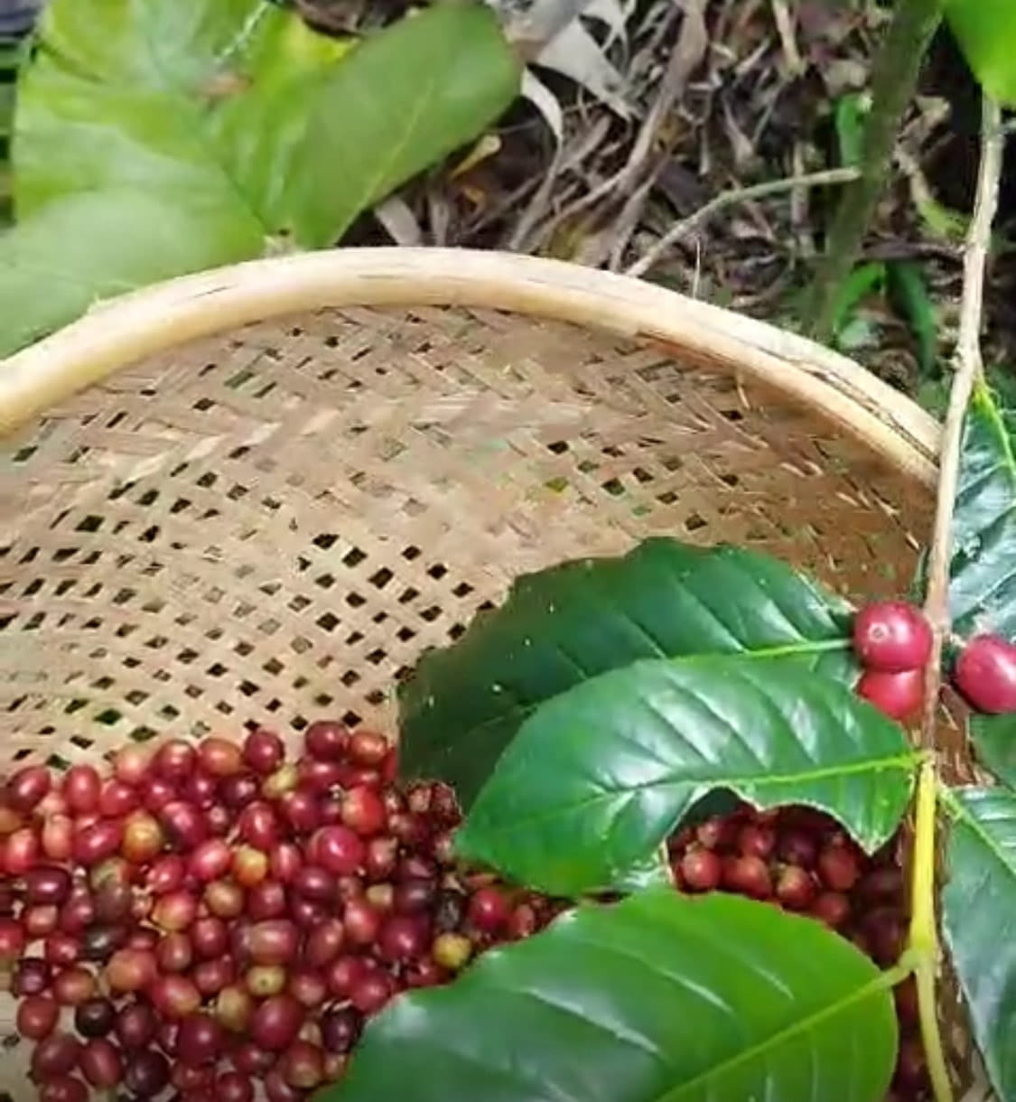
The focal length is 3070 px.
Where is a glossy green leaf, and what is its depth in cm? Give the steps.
Position in the image: (672, 760)
Edges: (467, 816), (894, 723)
Span in the image = sqrt((894 - 467)^2 + (816 - 723)^2) = 437 px
Actual span ≈ 8.2 cm
Depth = focal length * actual span / span in the image = 3070 * 8.2 / 437 = 57.6 cm
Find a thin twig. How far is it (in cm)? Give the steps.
Position in the image: (961, 400)
Edges: (921, 744), (992, 100)
Span in the image = sqrt((992 - 921)^2 + (744 - 100)^2) = 648 px
Actual span ≈ 13.8 cm
Depth = focal length * actual span / span in the image = 3070 * 13.8 / 648 = 65.4 cm
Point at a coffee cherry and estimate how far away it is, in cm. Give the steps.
Position in the image: (891, 637)
Edges: (854, 625), (930, 650)
Span in the image = sqrt((930 - 854)^2 + (650 - 625)^2) = 80 px
Actual span ≈ 1.6 cm
Depth = focal length * actual span / span in the image = 3070 * 1.6 / 80 = 61.4 cm
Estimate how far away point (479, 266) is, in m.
0.674
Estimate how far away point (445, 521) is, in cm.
80.1
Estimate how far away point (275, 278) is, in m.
0.676
